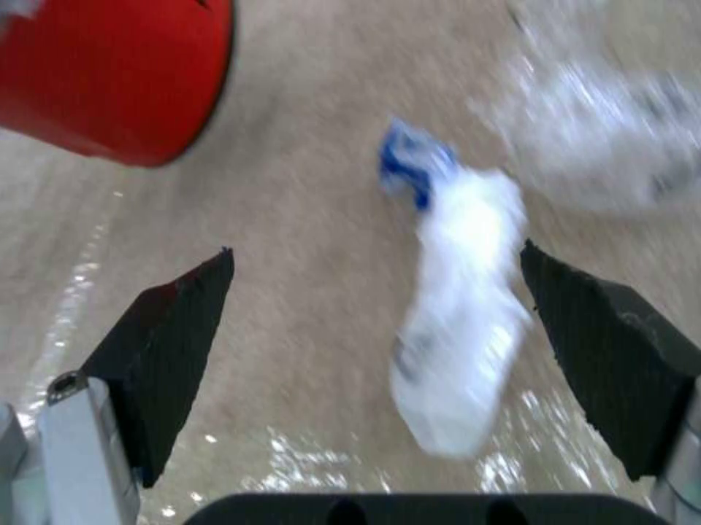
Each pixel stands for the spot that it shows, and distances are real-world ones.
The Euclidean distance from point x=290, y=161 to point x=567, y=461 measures 274 millimetres.
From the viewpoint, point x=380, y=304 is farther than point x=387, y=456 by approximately 41 millimetres.
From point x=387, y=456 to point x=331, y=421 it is 39 millimetres.
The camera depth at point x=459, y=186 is 194 millimetres.
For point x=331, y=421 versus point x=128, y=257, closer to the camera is point x=331, y=421.
